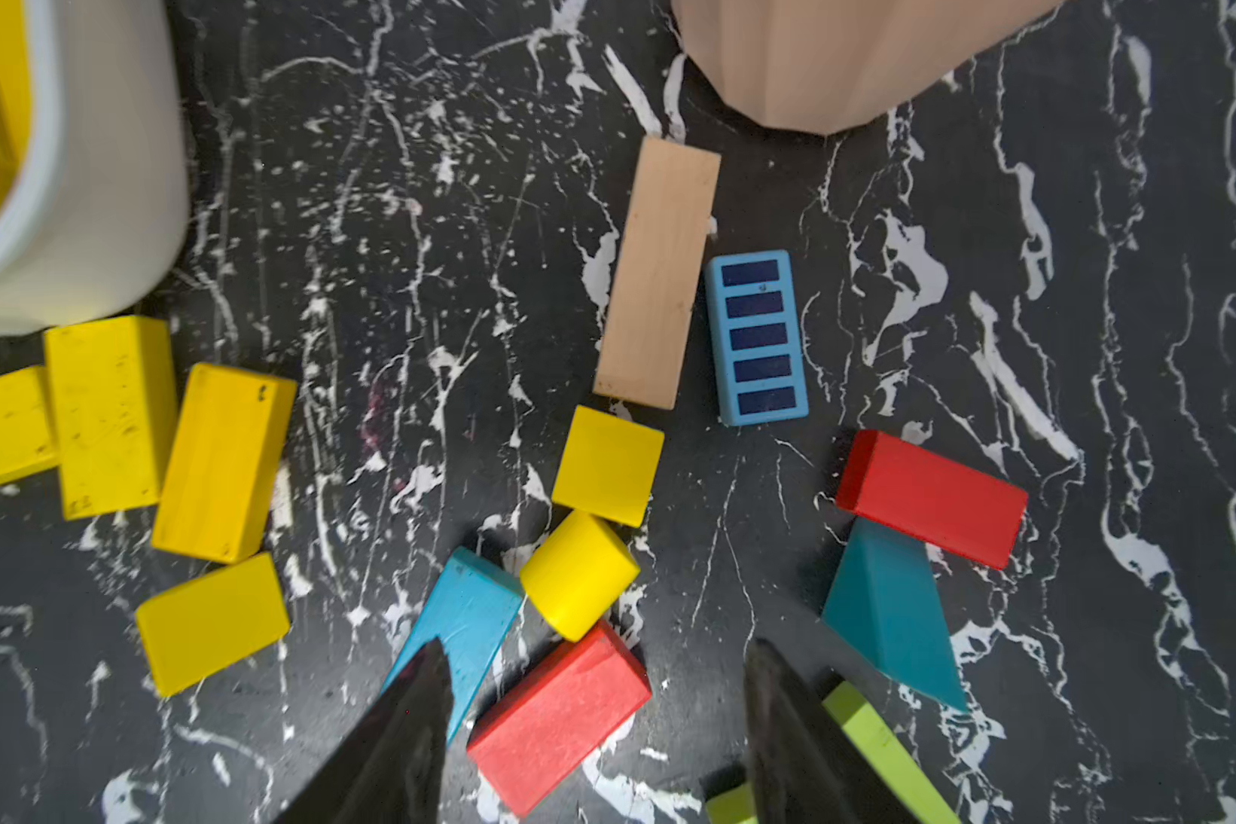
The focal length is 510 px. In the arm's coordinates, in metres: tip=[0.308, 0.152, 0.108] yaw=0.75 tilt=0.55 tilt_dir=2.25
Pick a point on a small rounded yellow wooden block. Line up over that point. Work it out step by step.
Small rounded yellow wooden block: at (579, 571)
Where the gripper would land: (594, 566)
Gap right in the picture: about -0.004 m
Gap up in the picture: about -0.002 m
Picture right, in the arm's axes = (cos(yaw), sin(yaw)) = (cos(0.75), sin(0.75)) = (0.732, 0.682)
Picture up, in the arm's axes = (-sin(yaw), cos(yaw)) = (-0.682, 0.732)
Move = gap right * picture right + gap up * picture up = -0.004 * (0.732, 0.682) + (-0.002) * (-0.682, 0.732) = (-0.002, -0.004) m
Goal = tip + move = (0.308, 0.152) + (-0.002, -0.004) = (0.306, 0.148) m
Distance to move = sqrt((-0.002)^2 + (-0.004)^2) = 0.004 m
Lined up before moving (within 0.02 m)? 0.004 < 0.02, so yes
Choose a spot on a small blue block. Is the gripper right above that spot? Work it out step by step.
Small blue block: at (886, 611)
Where the gripper would land: (594, 566)
Gap right in the picture: about 0.099 m
Gap up in the picture: about -0.016 m
Picture right, in the arm's axes = (cos(yaw), sin(yaw)) = (cos(0.75), sin(0.75)) = (0.732, 0.682)
Picture up, in the arm's axes = (-sin(yaw), cos(yaw)) = (-0.682, 0.732)
Move = gap right * picture right + gap up * picture up = 0.099 * (0.732, 0.682) + (-0.016) * (-0.682, 0.732) = (0.083, 0.056) m
Goal = tip + move = (0.308, 0.152) + (0.083, 0.056) = (0.391, 0.208) m
Distance to move = sqrt(0.083^2 + 0.056^2) = 0.100 m
Lined up (within 0.02 m)? 0.100 >= 0.02, so no
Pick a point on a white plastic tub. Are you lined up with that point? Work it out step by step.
White plastic tub: at (82, 238)
Where the gripper would land: (594, 566)
Gap right in the picture: about -0.144 m
Gap up in the picture: about 0.089 m
Picture right, in the arm's axes = (cos(yaw), sin(yaw)) = (cos(0.75), sin(0.75)) = (0.732, 0.682)
Picture up, in the arm's axes = (-sin(yaw), cos(yaw)) = (-0.682, 0.732)
Move = gap right * picture right + gap up * picture up = -0.144 * (0.732, 0.682) + 0.089 * (-0.682, 0.732) = (-0.166, -0.033) m
Goal = tip + move = (0.308, 0.152) + (-0.166, -0.033) = (0.142, 0.119) m
Distance to move = sqrt((-0.166)^2 + (-0.033)^2) = 0.169 m
Lined up (within 0.02 m)? 0.169 >= 0.02, so no
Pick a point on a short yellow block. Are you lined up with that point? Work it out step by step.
Short yellow block: at (238, 404)
Where the gripper would land: (594, 566)
Gap right in the picture: about -0.121 m
Gap up in the picture: about 0.047 m
Picture right, in the arm's axes = (cos(yaw), sin(yaw)) = (cos(0.75), sin(0.75)) = (0.732, 0.682)
Picture up, in the arm's axes = (-sin(yaw), cos(yaw)) = (-0.682, 0.732)
Move = gap right * picture right + gap up * picture up = -0.121 * (0.732, 0.682) + 0.047 * (-0.682, 0.732) = (-0.121, -0.048) m
Goal = tip + move = (0.308, 0.152) + (-0.121, -0.048) = (0.187, 0.104) m
Distance to move = sqrt((-0.121)^2 + (-0.048)^2) = 0.130 m
Lined up (within 0.02 m)? 0.130 >= 0.02, so no
